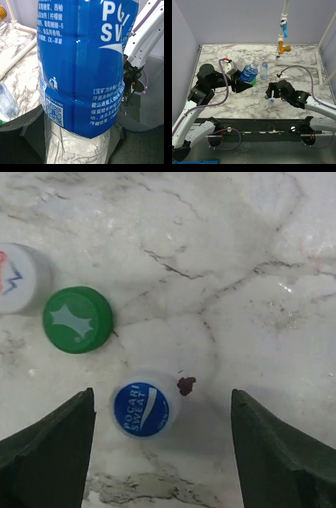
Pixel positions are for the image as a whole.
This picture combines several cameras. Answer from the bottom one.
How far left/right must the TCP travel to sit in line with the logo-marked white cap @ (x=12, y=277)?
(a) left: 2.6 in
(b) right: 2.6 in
a
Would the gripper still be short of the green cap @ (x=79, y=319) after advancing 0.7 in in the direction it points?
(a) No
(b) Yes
b
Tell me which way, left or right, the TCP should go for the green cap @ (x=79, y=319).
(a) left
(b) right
a
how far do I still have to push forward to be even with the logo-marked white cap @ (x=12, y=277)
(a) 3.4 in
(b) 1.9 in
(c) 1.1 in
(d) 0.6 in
b
